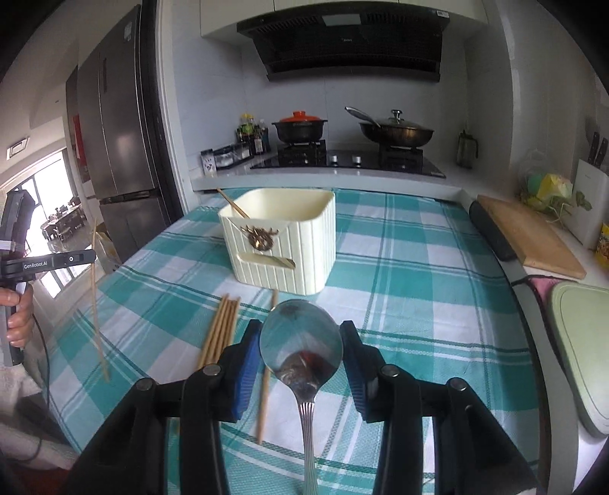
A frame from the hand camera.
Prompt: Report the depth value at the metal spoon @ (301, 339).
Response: About 108mm.

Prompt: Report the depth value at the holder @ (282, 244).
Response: About 314mm.

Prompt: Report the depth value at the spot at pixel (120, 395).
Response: About 209mm.

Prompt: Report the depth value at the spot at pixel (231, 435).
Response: About 189mm.

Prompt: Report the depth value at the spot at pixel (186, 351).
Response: About 281mm.

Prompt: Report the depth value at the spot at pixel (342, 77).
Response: About 930mm.

